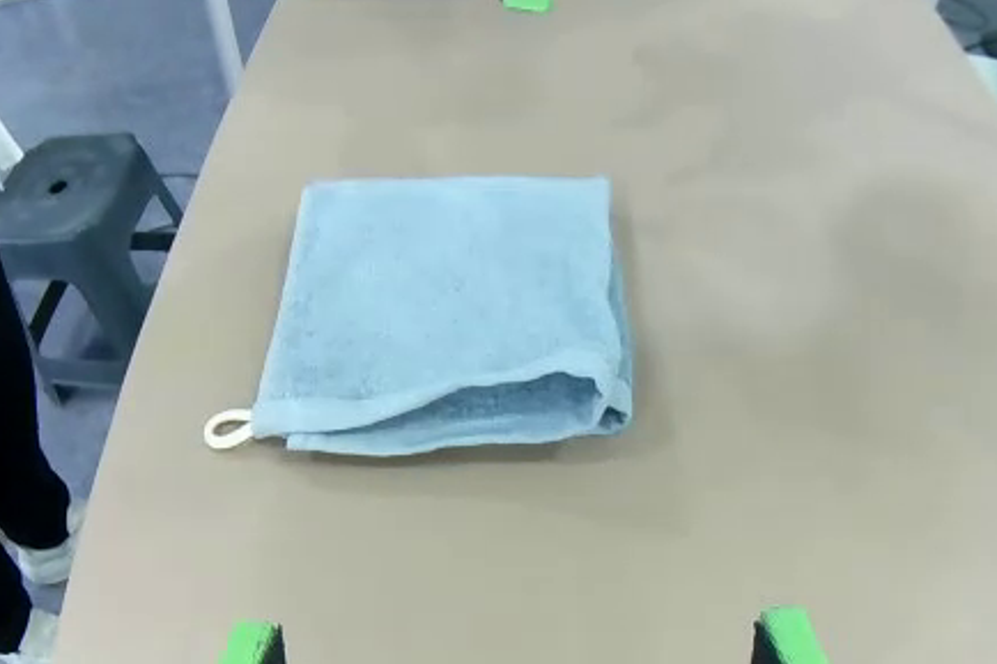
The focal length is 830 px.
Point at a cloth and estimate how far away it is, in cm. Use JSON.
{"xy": [453, 313], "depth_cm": 43.8}
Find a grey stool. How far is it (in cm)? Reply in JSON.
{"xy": [74, 198], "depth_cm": 118.9}
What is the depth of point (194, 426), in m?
0.403
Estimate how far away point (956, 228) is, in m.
0.485
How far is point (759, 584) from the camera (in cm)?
35.5
